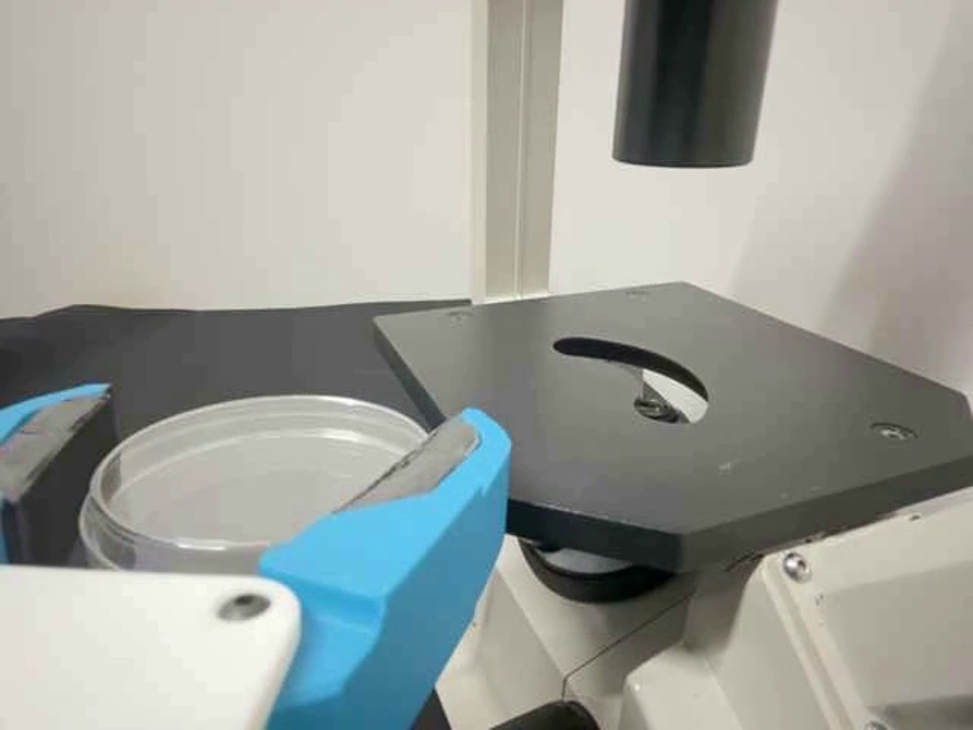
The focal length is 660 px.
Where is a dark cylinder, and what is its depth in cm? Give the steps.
Pixel: (694, 53)
Edges: (619, 75), (761, 87)
Size in the image = sqrt((761 - 619)^2 + (87 - 75)^2) = 143 px
True size: about 4.3 cm
Distance from the camera = focal length * true size / size in the image = 660 * 4.3 / 143 = 19.8 cm
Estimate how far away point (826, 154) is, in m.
0.368
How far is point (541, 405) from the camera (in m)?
0.241
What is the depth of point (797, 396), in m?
0.247
